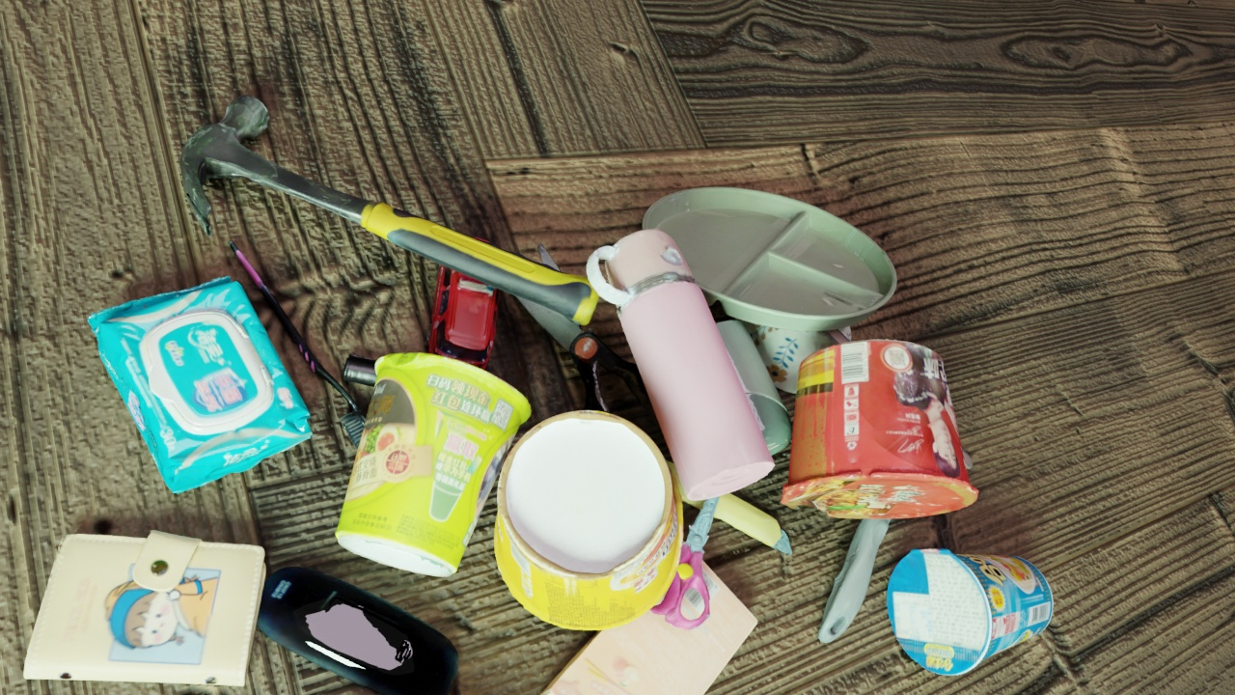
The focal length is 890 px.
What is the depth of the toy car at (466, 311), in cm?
69.1
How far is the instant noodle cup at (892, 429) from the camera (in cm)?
66.4
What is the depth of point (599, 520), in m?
0.535
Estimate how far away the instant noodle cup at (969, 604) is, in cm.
73.2
